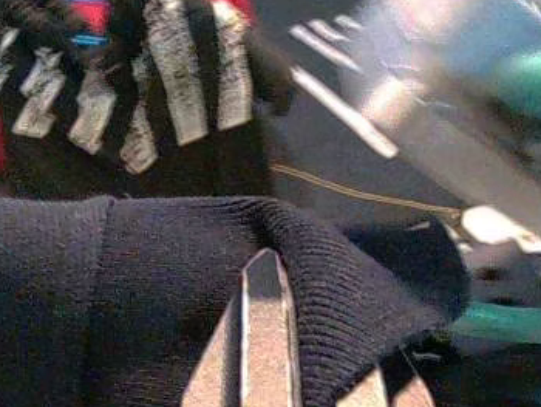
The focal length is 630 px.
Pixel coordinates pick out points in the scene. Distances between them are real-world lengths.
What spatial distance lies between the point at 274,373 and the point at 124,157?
670 mm

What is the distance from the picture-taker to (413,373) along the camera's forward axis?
77 mm

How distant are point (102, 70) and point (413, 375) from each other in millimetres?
657

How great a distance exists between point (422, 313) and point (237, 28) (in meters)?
0.62

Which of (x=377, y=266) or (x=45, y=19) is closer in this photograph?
(x=377, y=266)

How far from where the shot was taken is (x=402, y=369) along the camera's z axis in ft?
0.25

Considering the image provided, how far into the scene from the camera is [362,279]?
89 mm

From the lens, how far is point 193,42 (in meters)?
0.67

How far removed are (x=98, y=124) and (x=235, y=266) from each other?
24.62 inches

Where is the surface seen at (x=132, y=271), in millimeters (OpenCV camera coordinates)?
(-23, 11, 103)

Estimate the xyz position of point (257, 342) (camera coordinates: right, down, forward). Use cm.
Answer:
(-0.2, 1.7, 7.7)

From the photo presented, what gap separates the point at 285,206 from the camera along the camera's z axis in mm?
105

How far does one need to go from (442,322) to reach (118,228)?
0.182 ft

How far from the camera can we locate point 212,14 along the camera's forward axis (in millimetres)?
663

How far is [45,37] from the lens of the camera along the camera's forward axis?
67.1 centimetres

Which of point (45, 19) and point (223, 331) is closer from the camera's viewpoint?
point (223, 331)

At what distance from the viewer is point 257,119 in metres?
0.72

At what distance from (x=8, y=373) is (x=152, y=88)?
1.996ft

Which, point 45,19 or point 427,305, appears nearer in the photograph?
point 427,305

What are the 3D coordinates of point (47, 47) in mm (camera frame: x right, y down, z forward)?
(-245, -172, 678)

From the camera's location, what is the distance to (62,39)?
66.6cm
